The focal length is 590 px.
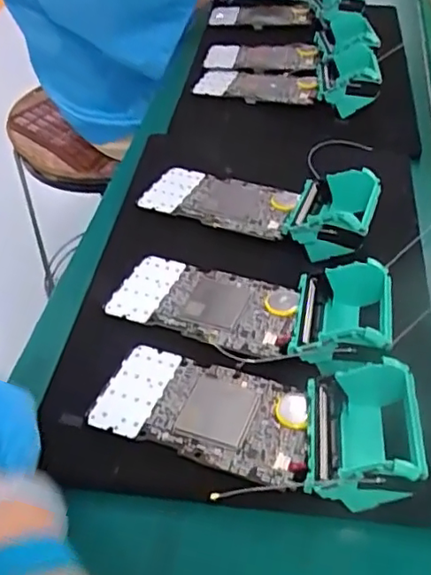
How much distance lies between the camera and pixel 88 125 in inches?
37.01

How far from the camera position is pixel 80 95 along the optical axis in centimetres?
90.3

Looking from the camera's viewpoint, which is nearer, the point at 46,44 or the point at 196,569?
the point at 196,569

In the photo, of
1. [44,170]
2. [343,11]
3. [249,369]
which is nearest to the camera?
[249,369]

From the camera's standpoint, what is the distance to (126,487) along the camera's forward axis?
337mm

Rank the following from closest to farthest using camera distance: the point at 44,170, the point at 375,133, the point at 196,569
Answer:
the point at 196,569 < the point at 375,133 < the point at 44,170

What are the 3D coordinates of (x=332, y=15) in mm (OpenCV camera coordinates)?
(155, -360, 758)

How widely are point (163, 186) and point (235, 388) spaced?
0.720ft

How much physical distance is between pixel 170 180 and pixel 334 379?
0.844 ft

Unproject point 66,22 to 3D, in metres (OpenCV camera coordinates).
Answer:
(-0.195, -0.348, 0.775)

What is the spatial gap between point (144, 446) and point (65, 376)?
7.9cm

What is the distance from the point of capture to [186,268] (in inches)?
17.44

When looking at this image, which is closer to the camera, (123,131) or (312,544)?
(312,544)

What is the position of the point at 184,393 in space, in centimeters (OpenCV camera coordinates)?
(-1.9, 6.5, 36.5)

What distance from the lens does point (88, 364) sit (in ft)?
1.280

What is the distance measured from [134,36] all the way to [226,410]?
55.9cm

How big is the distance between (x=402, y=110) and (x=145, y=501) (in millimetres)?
438

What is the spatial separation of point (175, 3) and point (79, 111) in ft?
0.872

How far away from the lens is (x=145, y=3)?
709 mm

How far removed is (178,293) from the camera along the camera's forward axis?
0.424 m

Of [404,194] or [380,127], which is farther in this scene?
[380,127]

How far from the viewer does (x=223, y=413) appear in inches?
13.82

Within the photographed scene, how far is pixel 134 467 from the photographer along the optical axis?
1.105 feet
